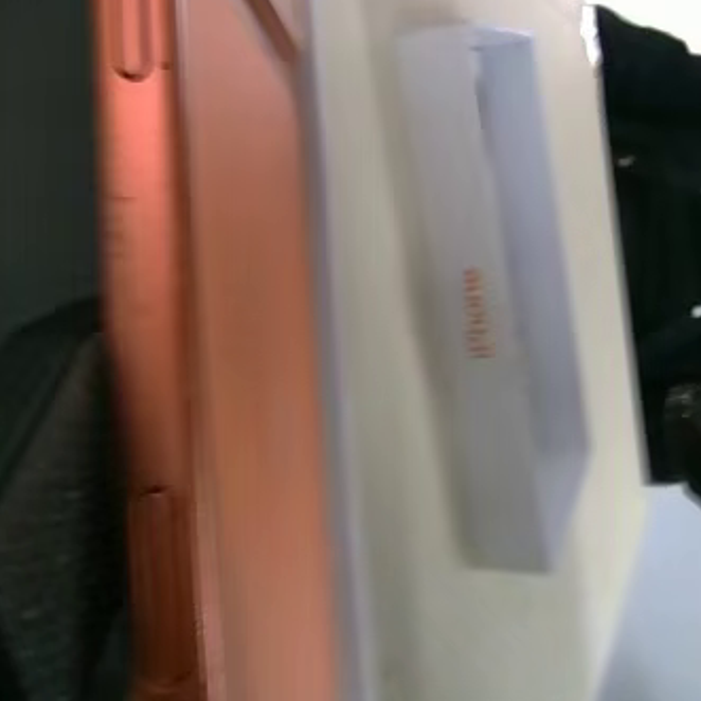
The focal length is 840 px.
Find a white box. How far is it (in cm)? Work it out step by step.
Pixel: (505, 348)
Opposite edges: (462, 25), (532, 571)
Size in pixels = √((532 − 462)² + (571 − 25)²) = 550 px
Physical size ≈ 19.1 cm
Depth = focal length × physical size / size in pixels = 840 × 19.1 / 550 = 29.2 cm
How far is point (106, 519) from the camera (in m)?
0.072
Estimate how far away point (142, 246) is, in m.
0.075
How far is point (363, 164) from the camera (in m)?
0.249
